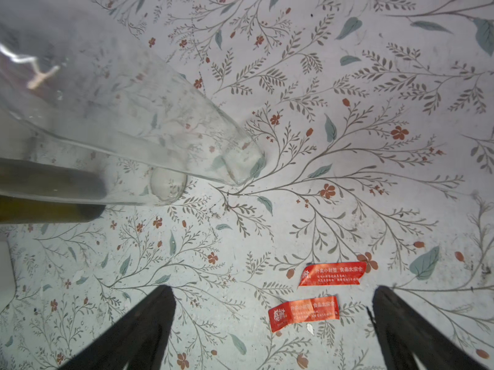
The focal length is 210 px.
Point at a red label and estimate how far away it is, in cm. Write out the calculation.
Pixel: (316, 309)
Endpoints: (269, 319), (337, 305)
Span in pixels = √((337 − 269)² + (319 − 305)²) = 69 px
True span ≈ 7.2 cm
Depth = focal length × true span ÷ span in pixels = 210 × 7.2 ÷ 69 = 21.9 cm
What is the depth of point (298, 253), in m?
0.232
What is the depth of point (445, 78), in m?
0.209
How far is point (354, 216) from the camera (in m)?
0.219
